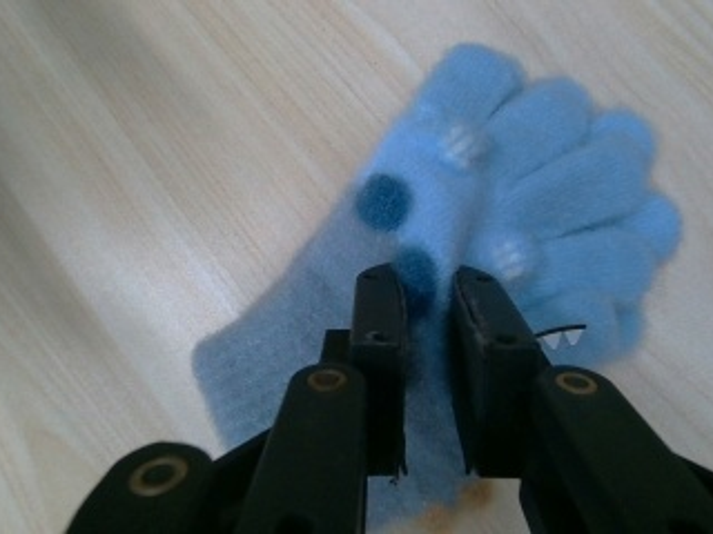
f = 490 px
Operator: how far away is pixel x=186, y=277 from the camera in this shot
Robot: Approx. 14.7 centimeters.
Operator: Give a pixel on a glove, and its distance along the optical axis in centimetres.
Robot: x=538, y=167, 9.6 centimeters
